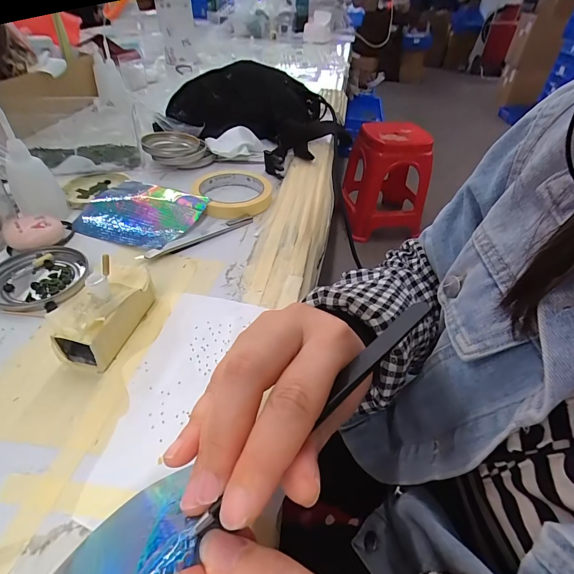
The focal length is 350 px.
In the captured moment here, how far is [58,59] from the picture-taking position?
598mm

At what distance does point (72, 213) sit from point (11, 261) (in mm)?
99

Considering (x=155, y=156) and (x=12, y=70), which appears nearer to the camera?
(x=155, y=156)

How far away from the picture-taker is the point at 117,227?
375mm

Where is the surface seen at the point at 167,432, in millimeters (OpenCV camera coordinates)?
(-74, 91, 213)

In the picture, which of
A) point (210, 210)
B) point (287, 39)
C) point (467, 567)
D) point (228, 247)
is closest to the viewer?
point (467, 567)

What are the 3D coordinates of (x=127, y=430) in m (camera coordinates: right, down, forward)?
(-0.099, 0.089, 0.211)

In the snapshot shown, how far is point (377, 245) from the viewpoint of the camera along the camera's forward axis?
1841mm

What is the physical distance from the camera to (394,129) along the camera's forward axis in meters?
1.674

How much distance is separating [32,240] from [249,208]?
0.707 feet

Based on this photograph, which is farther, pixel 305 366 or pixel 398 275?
pixel 398 275

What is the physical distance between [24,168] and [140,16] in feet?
3.639

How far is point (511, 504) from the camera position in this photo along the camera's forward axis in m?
0.194

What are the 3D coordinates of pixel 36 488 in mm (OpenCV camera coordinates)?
(-137, 110, 186)

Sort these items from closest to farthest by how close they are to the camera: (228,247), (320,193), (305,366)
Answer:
(305,366), (228,247), (320,193)

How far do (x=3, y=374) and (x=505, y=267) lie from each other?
34.0 centimetres

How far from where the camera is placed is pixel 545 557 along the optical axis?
15.3 centimetres

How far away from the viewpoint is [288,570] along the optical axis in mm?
112

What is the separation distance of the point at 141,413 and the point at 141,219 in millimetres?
233

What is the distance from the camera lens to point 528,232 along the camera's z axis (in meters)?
0.209

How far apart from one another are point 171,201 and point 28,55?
0.426m

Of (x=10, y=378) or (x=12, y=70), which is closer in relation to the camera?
(x=10, y=378)

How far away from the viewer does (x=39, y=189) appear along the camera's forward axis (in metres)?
0.367
